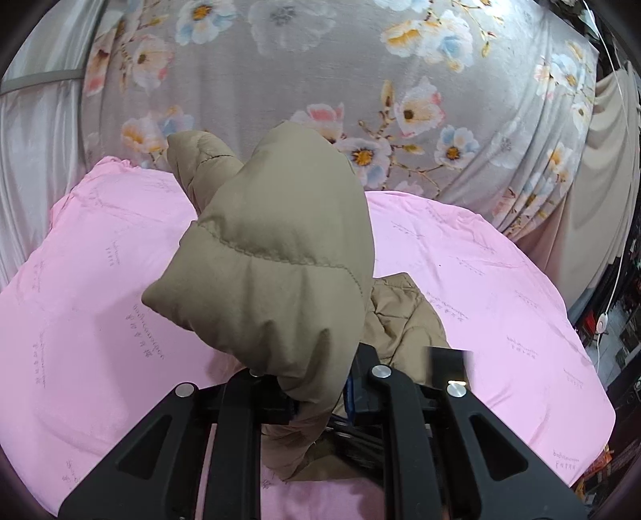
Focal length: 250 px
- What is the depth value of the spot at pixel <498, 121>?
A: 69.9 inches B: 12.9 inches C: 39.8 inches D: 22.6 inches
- D
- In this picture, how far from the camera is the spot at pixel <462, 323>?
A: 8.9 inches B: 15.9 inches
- B
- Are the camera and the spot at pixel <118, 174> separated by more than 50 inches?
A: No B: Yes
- A
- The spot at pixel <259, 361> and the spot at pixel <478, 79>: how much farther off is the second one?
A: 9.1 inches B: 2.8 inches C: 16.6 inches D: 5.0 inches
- C
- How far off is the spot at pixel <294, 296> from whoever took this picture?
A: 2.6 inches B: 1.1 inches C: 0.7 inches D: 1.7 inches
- A
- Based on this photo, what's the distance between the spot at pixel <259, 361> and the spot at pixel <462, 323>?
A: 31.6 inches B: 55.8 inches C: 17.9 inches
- C
